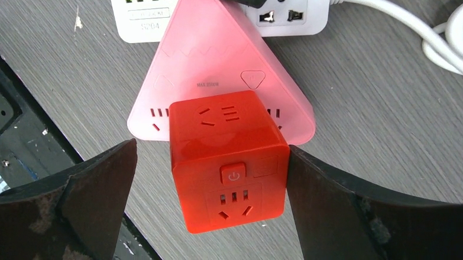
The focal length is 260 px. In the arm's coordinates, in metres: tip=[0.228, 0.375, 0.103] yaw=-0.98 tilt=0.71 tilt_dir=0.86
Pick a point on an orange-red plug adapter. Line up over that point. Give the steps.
Orange-red plug adapter: pixel (228, 145)
Spot straight below the gripper: (208, 147)
Error right in the image ~ 0.015 m
Error up in the image ~ 0.008 m
Image right, in the arm's axes = (cos(yaw), sin(yaw)) = (cos(-0.98), sin(-0.98)) = (0.557, -0.830)
Image up, in the arm's axes = (-sin(yaw), cos(yaw)) = (0.830, 0.557)
Move = error right * image right + error up * image up = 0.015 * (0.557, -0.830) + 0.008 * (0.830, 0.557) = (0.015, -0.008) m
New position = tip + move = (0.228, 0.375) + (0.015, -0.008) = (0.243, 0.367) m
Length of the move = sqrt(0.015**2 + (-0.008)**2) = 0.017 m
Lined up to begin with (within 0.02 m)? 0.017 < 0.02, so yes
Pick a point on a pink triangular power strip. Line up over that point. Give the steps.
Pink triangular power strip: pixel (214, 59)
Spot straight below the gripper: (208, 147)
Error right in the image ~ -0.004 m
Error up in the image ~ 0.051 m
Image right, in the arm's axes = (cos(yaw), sin(yaw)) = (cos(-0.98), sin(-0.98)) = (0.557, -0.830)
Image up, in the arm's axes = (-sin(yaw), cos(yaw)) = (0.830, 0.557)
Move = error right * image right + error up * image up = -0.004 * (0.557, -0.830) + 0.051 * (0.830, 0.557) = (0.040, 0.032) m
New position = tip + move = (0.228, 0.375) + (0.040, 0.032) = (0.268, 0.407) m
Length of the move = sqrt(0.040**2 + 0.032**2) = 0.051 m
Lined up to begin with (within 0.02 m)? 0.051 >= 0.02, so no
